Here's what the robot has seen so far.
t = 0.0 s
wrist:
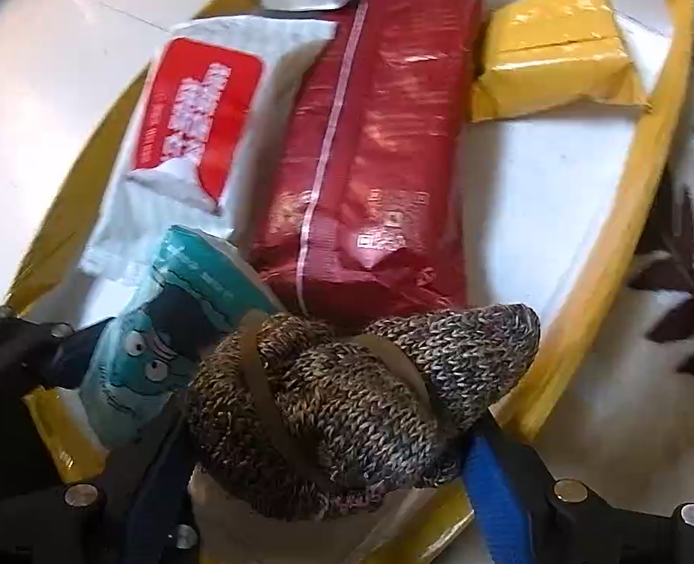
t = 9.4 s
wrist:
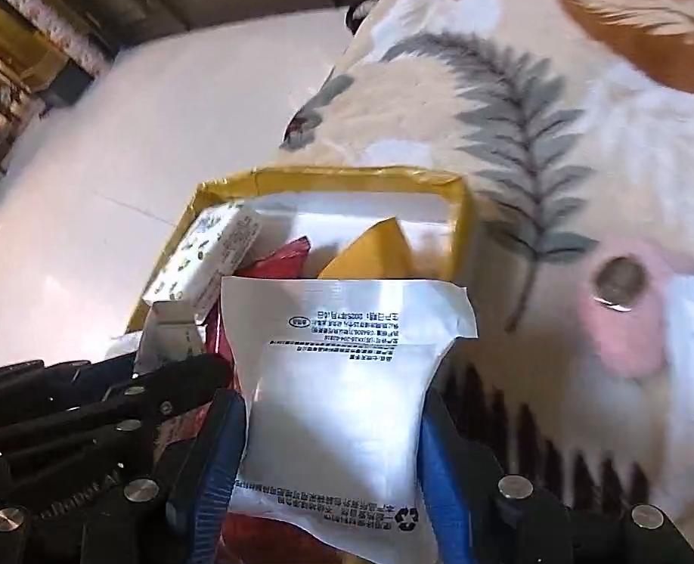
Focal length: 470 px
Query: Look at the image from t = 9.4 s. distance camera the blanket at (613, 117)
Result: 21.0 centimeters.
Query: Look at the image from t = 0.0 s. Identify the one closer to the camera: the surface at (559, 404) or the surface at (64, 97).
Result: The surface at (559, 404).
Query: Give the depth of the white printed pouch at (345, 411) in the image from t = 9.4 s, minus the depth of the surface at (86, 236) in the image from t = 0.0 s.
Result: -7.5 centimeters.
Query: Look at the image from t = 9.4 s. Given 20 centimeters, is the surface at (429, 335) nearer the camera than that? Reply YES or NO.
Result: YES.
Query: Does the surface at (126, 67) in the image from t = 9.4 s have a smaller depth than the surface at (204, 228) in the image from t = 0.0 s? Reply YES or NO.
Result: NO.
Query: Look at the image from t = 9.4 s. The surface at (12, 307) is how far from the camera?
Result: 142.3 centimeters.
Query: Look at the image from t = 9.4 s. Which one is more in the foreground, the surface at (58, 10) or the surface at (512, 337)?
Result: The surface at (512, 337).
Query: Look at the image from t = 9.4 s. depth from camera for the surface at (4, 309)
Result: 145.1 centimeters.
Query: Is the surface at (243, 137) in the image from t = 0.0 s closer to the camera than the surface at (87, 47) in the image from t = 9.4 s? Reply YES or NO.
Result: YES.
